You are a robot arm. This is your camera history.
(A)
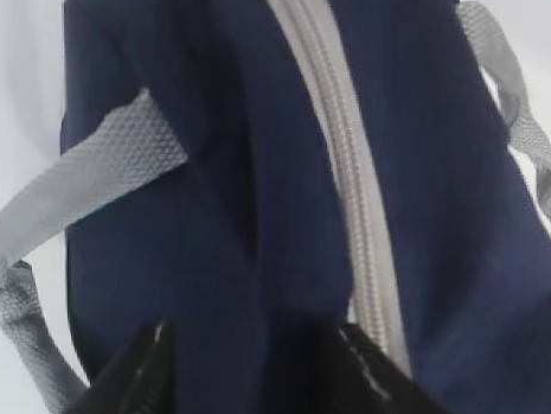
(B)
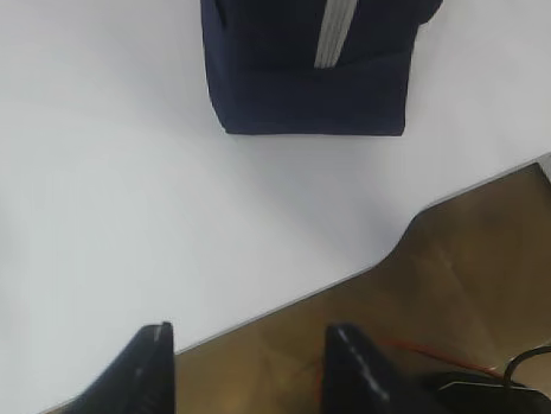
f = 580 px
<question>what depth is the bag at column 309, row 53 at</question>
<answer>34.2 cm</answer>
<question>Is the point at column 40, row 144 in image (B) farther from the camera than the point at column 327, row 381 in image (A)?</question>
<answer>yep</answer>
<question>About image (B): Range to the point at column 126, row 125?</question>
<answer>43.9 cm</answer>
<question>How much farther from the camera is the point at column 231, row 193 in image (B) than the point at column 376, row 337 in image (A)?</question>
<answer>31.2 cm</answer>
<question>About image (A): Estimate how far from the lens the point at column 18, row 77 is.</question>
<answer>33.4 cm</answer>
